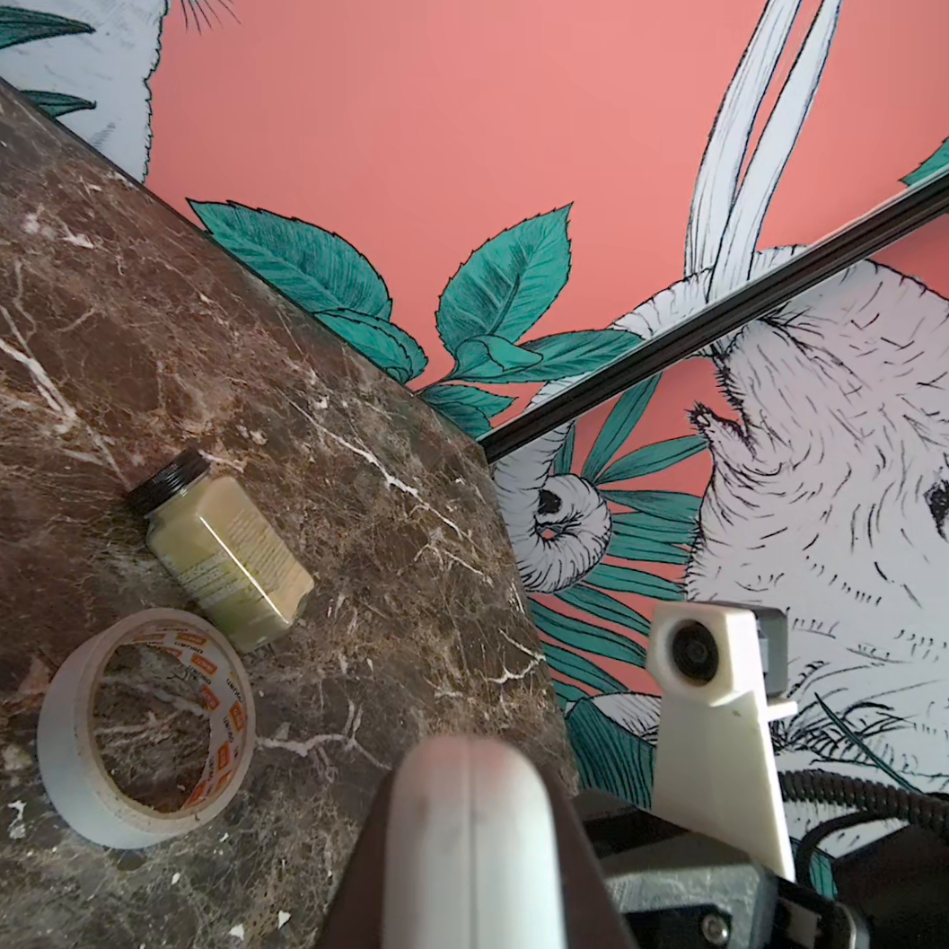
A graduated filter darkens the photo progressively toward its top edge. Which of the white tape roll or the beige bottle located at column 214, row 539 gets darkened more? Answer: the beige bottle
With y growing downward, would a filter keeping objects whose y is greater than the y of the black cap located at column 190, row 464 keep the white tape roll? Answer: yes
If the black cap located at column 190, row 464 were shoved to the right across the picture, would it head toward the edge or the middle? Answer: the middle
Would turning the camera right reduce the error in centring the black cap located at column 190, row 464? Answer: no
